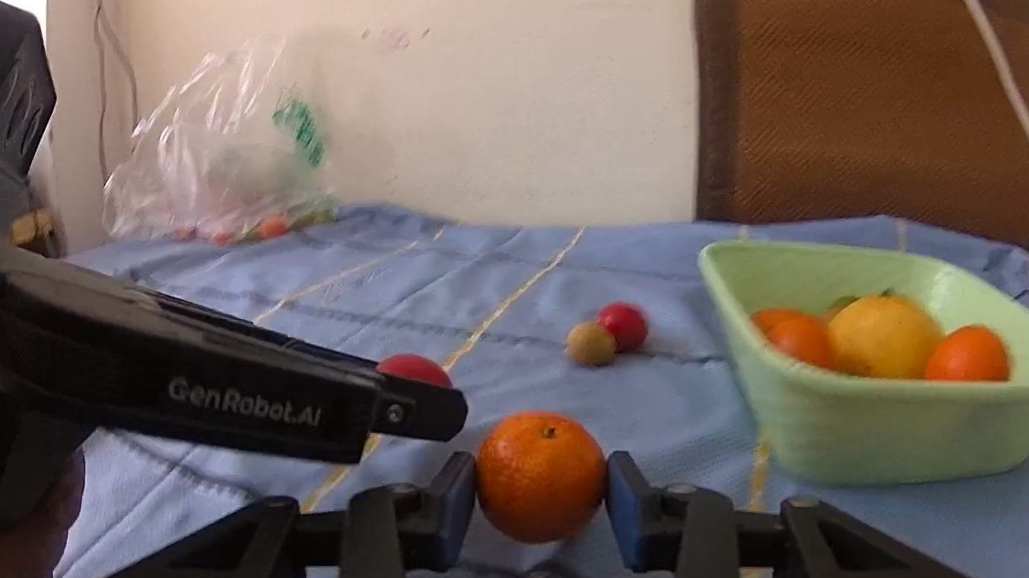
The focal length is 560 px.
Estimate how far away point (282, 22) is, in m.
0.563
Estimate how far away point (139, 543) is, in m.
0.159
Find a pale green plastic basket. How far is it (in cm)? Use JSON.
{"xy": [832, 428], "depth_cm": 16.8}
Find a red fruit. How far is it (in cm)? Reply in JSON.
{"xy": [623, 320], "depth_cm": 29.2}
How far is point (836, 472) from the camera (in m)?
0.182
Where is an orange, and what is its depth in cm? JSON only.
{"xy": [540, 468], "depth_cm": 12.3}
